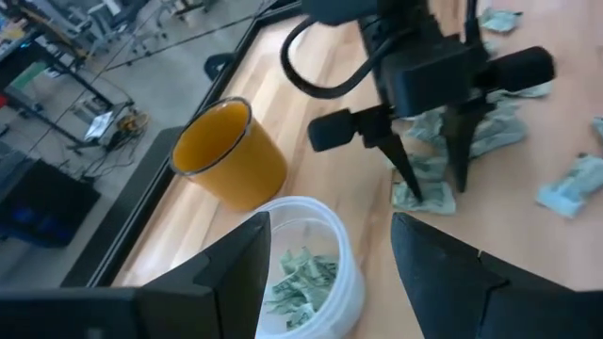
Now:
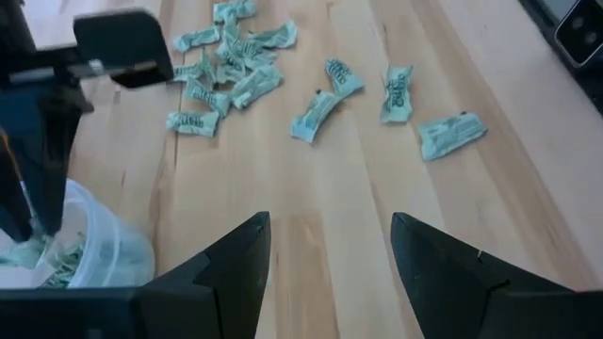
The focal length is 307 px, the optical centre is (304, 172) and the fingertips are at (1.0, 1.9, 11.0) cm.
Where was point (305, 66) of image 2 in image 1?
[561, 122]
